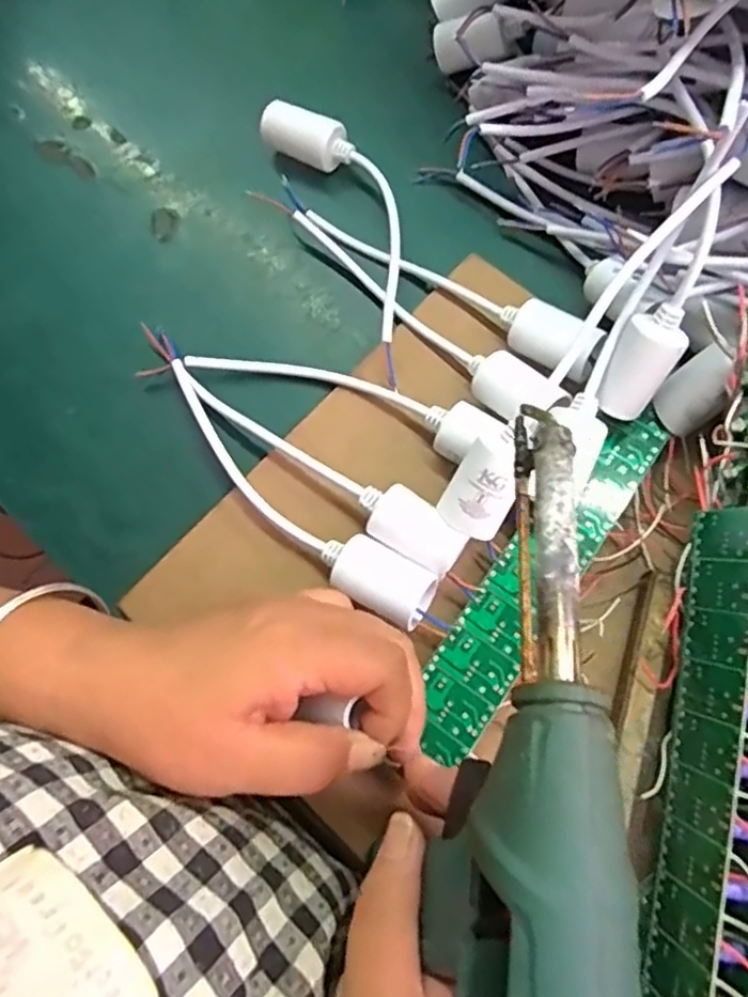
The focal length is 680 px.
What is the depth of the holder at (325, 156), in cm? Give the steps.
Edge pixels: (260, 120), (396, 382)
Actual size ≈ 16.3 cm
Apparent size = √((396 - 260)² + (382 - 120)²) = 295 px
Distance = focal length × actual size / apparent size = 680 × 16.3 / 295 = 37.6 cm
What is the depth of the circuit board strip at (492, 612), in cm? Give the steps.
Edge pixels: (649, 412), (431, 757)
Actual size ≈ 18.8 cm
Apparent size = √((649 - 431)² + (757 - 412)²) = 408 px
Distance = focal length × actual size / apparent size = 680 × 18.8 / 408 = 31.3 cm
